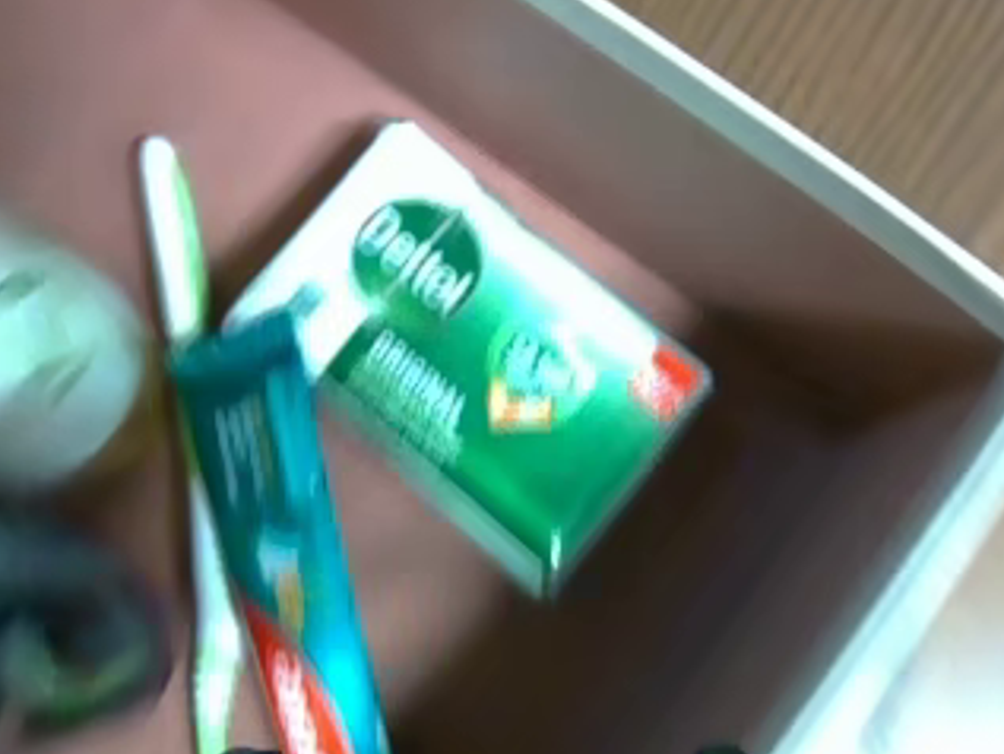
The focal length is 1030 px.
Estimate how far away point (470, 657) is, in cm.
22.8
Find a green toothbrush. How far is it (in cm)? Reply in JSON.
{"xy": [166, 185], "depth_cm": 23.9}
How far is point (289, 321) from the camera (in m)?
0.21
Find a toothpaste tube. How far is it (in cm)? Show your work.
Location: (242, 381)
Opposite edges: (265, 680), (366, 653)
Span in the image = √((366 − 265)² + (680 − 653)²) = 105 px
True span ≈ 2.1 cm
Depth = focal length × true span ÷ span in the image = 1030 × 2.1 ÷ 105 = 20.6 cm
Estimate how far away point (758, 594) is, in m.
0.23
